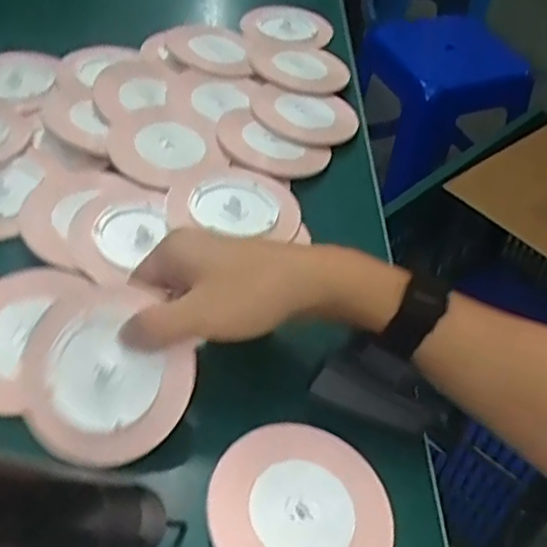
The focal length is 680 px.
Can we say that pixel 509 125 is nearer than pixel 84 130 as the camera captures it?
No

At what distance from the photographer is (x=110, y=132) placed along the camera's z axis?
564mm

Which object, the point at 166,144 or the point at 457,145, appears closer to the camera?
the point at 166,144

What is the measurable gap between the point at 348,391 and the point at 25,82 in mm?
437

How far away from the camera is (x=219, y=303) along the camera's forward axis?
369mm

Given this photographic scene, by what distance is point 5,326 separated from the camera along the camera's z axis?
42.7 cm

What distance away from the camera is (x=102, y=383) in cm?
38.8

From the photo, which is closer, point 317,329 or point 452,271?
point 317,329

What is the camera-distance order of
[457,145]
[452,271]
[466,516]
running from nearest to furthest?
[466,516]
[452,271]
[457,145]

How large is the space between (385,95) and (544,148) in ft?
1.217

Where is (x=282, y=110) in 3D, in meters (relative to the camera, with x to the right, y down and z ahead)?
(0.009, -0.149, 0.616)

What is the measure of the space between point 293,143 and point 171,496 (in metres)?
0.324

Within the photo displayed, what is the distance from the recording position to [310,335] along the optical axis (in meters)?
0.444

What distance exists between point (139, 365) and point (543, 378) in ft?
0.753

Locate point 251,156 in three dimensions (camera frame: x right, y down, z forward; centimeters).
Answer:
(-1.9, -9.8, 56.6)

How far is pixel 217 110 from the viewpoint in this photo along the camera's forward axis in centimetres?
61.2

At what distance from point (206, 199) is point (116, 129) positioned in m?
0.111

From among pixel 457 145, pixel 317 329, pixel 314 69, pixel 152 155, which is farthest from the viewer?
pixel 457 145

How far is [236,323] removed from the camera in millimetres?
373

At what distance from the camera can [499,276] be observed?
4.168 ft

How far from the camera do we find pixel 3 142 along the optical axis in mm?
558

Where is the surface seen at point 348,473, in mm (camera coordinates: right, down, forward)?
(43, 115, 388)

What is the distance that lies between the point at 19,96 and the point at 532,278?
1.002 m
